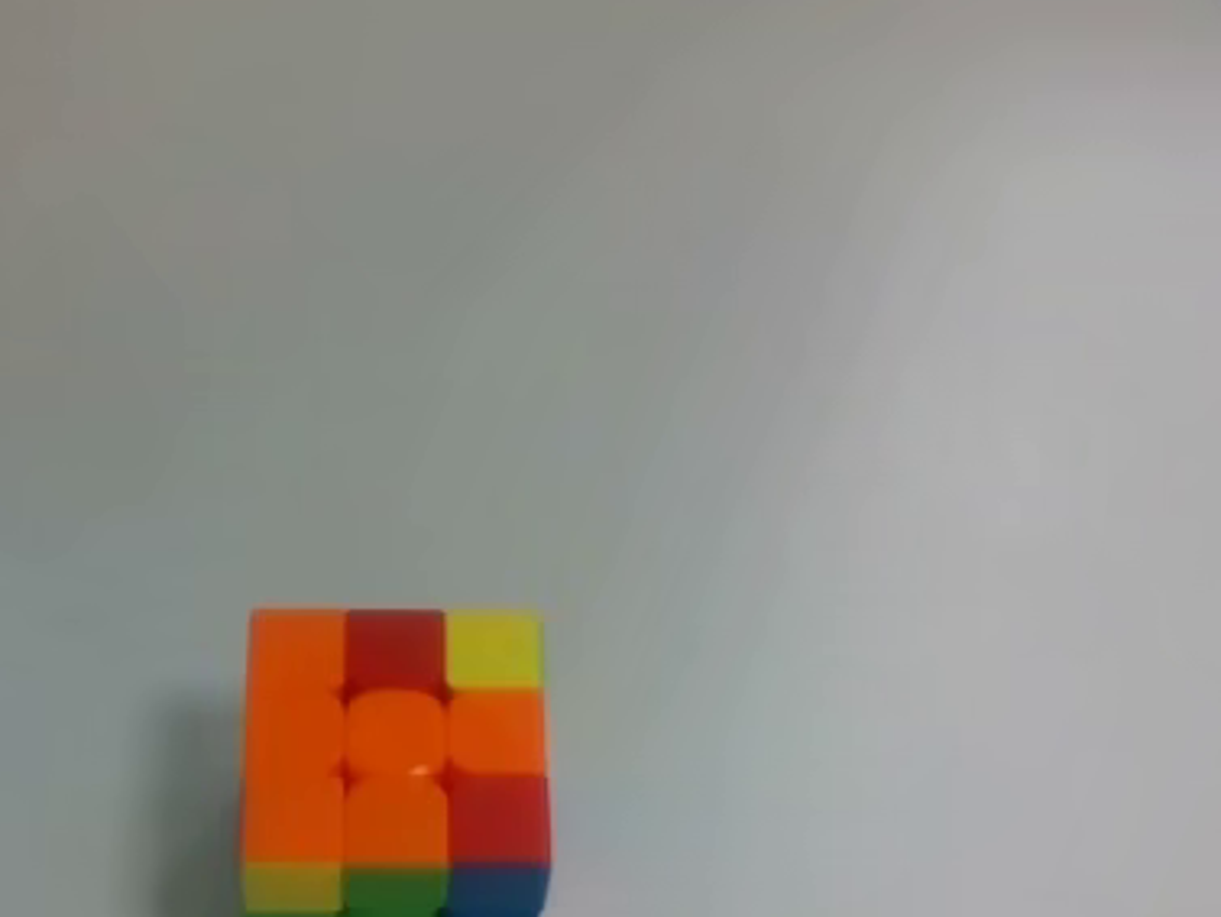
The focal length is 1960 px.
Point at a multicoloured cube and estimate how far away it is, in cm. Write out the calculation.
Location: (396, 811)
Opposite edges: (244, 806), (548, 806)
Apparent size = 548 - 244 = 304 px
Physical size ≈ 4.9 cm
Depth = focal length * physical size / apparent size = 1960 * 4.9 / 304 = 31.6 cm
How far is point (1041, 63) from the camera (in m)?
0.529
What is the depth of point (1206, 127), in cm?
51.9
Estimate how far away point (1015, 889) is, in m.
0.383
